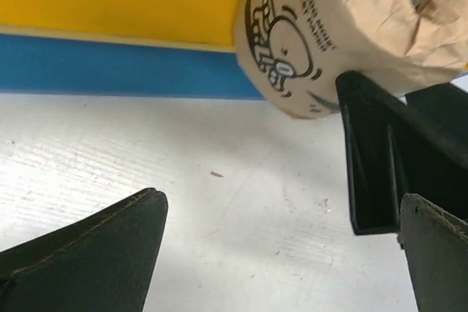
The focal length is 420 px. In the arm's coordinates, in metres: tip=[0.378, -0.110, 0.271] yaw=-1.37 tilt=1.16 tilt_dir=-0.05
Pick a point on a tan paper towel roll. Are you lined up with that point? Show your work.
Tan paper towel roll: at (330, 21)
Where the gripper would land, going straight down: (142, 223)
Error right in the picture ≈ 0.029 m
Error up in the picture ≈ 0.083 m
Picture right, in the arm's axes = (cos(yaw), sin(yaw)) = (cos(-1.37), sin(-1.37)) = (0.199, -0.980)
Picture up, in the arm's axes = (-sin(yaw), cos(yaw)) = (0.980, 0.199)
Move = error right × picture right + error up × picture up = 0.029 × (0.199, -0.980) + 0.083 × (0.980, 0.199) = (0.087, -0.012) m
Goal = tip + move = (0.378, -0.110) + (0.087, -0.012) = (0.465, -0.122) m
Length of the move = √(0.087² + (-0.012)²) = 0.088 m
Lined up (within 0.02 m)? 0.088 ≥ 0.02, so no
